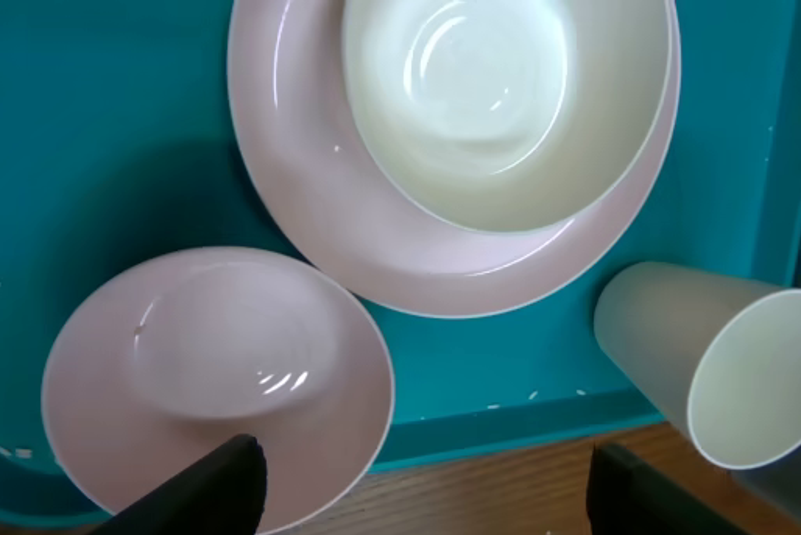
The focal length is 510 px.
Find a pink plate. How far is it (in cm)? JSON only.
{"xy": [318, 211], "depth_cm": 20.6}
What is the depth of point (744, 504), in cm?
34.6
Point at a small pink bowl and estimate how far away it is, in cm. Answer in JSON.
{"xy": [217, 375], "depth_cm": 21.5}
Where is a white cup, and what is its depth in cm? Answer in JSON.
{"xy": [739, 367], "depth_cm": 22.2}
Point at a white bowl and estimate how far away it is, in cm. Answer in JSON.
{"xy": [505, 94], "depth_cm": 21.5}
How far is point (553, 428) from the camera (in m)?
0.269
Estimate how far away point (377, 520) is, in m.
0.274
